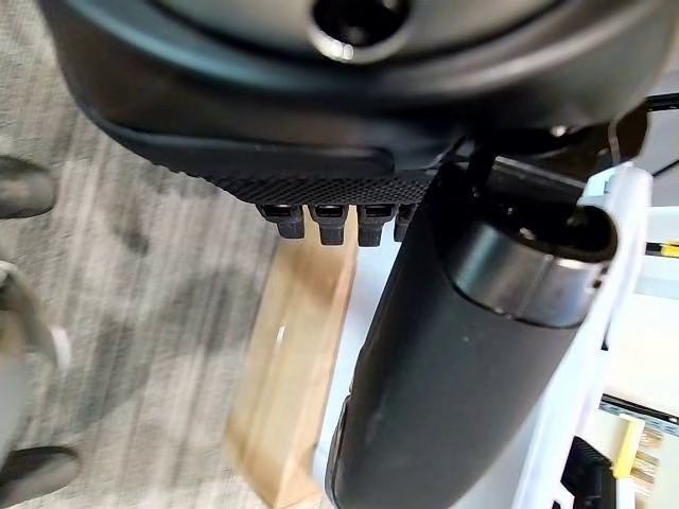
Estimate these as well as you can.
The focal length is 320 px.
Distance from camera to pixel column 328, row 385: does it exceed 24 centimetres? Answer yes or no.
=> Yes.
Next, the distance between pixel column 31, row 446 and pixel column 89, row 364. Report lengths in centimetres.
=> 12.7 centimetres.
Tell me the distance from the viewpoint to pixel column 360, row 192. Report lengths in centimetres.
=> 9.2 centimetres.
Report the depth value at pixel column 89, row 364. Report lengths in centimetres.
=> 46.4 centimetres.
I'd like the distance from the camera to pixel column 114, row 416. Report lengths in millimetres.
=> 494 millimetres.
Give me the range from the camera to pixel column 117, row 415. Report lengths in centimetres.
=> 49.7 centimetres.
